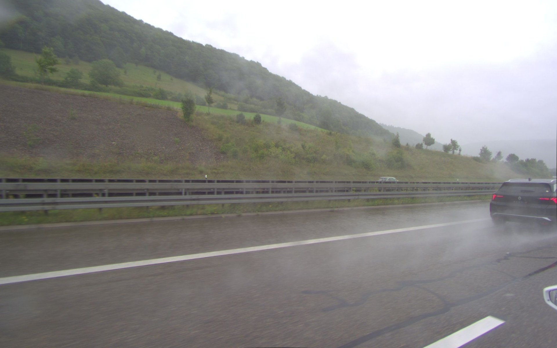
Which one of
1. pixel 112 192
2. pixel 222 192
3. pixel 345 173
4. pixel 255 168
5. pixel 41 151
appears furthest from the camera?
pixel 345 173

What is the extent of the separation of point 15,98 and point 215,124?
25564 millimetres

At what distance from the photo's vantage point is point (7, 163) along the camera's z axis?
80.7 ft

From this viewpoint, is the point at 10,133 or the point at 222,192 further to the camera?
the point at 10,133

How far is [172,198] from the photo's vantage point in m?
9.76

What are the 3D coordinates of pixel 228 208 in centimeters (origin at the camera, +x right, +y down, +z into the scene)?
(-197, 117, 1085)

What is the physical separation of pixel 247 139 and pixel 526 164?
1610 inches

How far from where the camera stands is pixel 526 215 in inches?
287

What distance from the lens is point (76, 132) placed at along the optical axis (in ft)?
109

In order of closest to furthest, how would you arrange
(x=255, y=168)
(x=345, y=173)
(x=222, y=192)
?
(x=222, y=192)
(x=255, y=168)
(x=345, y=173)

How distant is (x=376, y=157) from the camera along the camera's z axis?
2174 inches

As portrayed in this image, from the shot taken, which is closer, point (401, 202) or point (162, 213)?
point (162, 213)

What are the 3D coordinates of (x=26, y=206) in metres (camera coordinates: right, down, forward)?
(-6.94, 0.80, 7.80)

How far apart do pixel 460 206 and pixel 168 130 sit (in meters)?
40.0

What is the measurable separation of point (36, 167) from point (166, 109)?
83.0 feet

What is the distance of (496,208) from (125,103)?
1964 inches

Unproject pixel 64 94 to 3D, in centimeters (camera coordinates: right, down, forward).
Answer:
(-3165, -1153, 4187)

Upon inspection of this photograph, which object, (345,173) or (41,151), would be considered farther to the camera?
(345,173)

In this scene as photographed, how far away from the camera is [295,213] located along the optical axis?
12341mm

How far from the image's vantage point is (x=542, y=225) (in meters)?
7.05

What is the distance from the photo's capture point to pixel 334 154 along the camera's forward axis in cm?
5110

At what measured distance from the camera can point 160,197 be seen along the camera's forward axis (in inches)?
377

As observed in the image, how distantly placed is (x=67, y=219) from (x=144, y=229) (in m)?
2.08
